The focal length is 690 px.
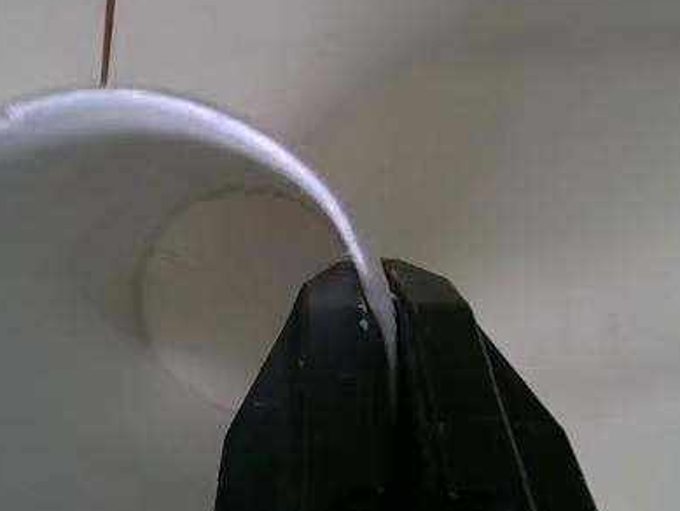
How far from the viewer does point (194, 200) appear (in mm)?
154

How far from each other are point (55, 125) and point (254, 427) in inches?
1.54

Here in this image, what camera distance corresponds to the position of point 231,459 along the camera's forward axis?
0.211 feet

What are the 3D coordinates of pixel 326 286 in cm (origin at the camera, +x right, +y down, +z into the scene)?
(-0.2, 0.4, 8.3)

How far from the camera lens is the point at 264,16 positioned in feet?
0.510

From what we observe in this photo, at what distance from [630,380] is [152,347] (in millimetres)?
99

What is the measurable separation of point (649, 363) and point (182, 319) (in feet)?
0.317

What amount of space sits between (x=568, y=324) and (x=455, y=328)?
7.2 cm

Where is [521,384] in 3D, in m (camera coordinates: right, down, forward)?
(0.018, 0.013, 0.070)

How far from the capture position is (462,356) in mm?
70

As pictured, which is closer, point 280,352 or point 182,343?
point 280,352

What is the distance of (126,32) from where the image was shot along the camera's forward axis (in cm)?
16.6

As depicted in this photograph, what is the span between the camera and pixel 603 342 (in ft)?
0.445

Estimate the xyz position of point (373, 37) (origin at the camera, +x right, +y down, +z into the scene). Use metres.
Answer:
(0.007, -0.047, 0.148)

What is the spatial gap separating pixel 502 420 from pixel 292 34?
113 millimetres

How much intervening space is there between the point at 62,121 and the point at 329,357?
0.125 ft

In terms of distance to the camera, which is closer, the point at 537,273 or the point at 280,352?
the point at 280,352

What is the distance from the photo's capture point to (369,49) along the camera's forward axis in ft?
0.487

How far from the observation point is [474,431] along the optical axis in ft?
0.208

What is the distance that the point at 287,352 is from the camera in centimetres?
7.4
